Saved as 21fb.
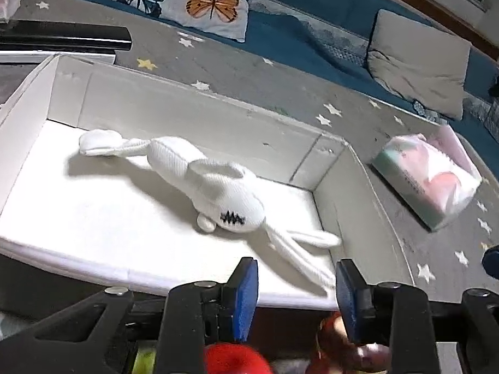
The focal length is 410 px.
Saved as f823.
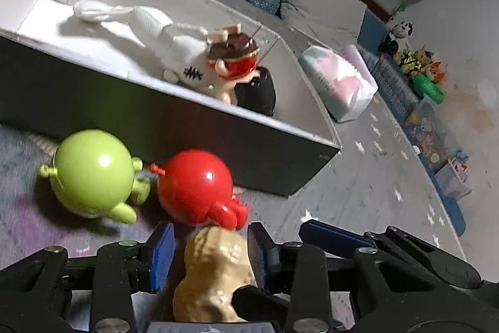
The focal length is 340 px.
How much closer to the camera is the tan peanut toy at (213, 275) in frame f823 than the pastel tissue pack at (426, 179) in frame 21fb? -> 0.293 m.
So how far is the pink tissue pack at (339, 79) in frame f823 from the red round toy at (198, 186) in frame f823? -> 0.363 m.
